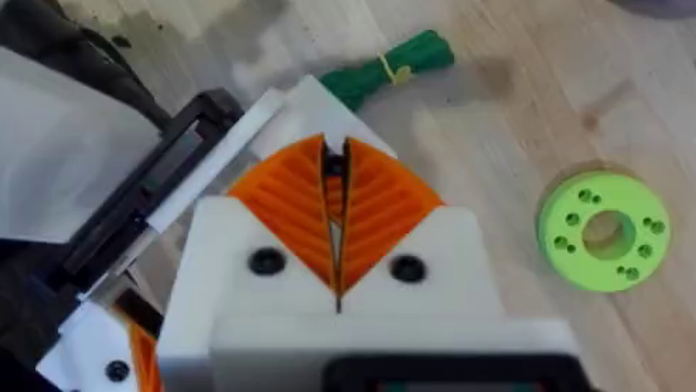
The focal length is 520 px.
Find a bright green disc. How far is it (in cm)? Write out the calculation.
Position in the image: (606, 265)
Edge pixels: (559, 185), (649, 275)
Span in the image = sqrt((649 - 559)^2 + (275 - 185)^2) = 127 px
Real span: about 9.3 cm
Depth = focal length * real span / span in the image = 520 * 9.3 / 127 = 38.1 cm
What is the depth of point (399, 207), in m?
0.138
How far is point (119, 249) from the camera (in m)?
0.211
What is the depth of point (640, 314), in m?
0.402
